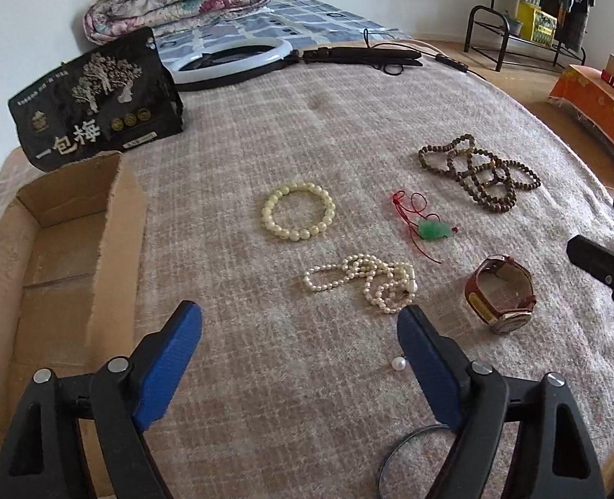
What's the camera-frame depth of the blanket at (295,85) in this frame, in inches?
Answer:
14.8 inches.
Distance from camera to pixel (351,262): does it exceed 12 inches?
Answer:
No.
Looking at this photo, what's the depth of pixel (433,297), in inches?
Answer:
7.6 inches.
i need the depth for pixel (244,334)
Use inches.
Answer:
7.2 inches.
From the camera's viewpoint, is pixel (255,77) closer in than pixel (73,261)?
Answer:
No.
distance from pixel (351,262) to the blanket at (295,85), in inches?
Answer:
11.8 inches.
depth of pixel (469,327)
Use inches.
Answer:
7.0 inches.
